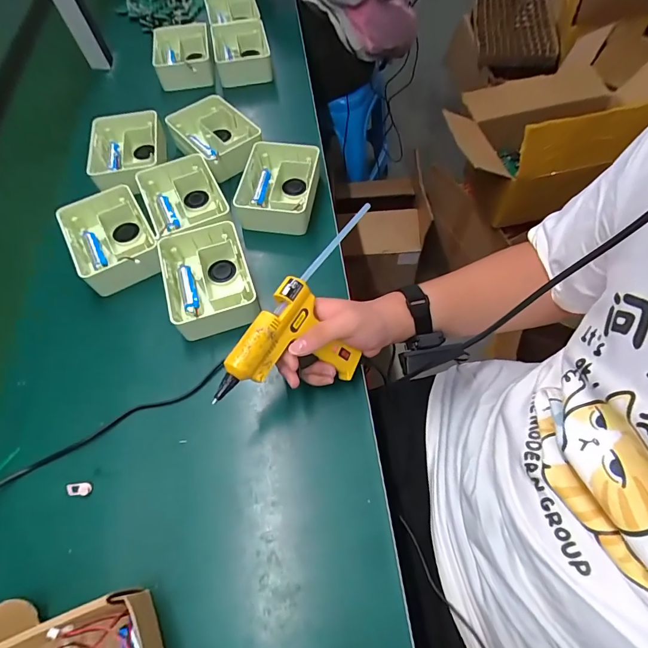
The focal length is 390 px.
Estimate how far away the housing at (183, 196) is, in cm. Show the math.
Edge pixels: (146, 209), (218, 185)
Real size ≈ 11.4 cm
Size in the image = sqrt((218 - 146)^2 + (209 - 185)^2) = 76 px
Depth = focal length * real size / size in the image = 390 * 11.4 / 76 = 58.5 cm
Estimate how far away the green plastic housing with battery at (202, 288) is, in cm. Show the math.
Edge pixels: (187, 230), (220, 333)
Real size ≈ 14.3 cm
Size in the image = sqrt((220 - 187)^2 + (333 - 230)^2) = 108 px
Depth = focal length * real size / size in the image = 390 * 14.3 / 108 = 51.6 cm
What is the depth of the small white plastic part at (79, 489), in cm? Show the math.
Edge pixels: (66, 491), (92, 488)
Real size ≈ 2.8 cm
Size in the image = sqrt((92 - 66)^2 + (491 - 488)^2) = 26 px
Depth = focal length * real size / size in the image = 390 * 2.8 / 26 = 42.0 cm
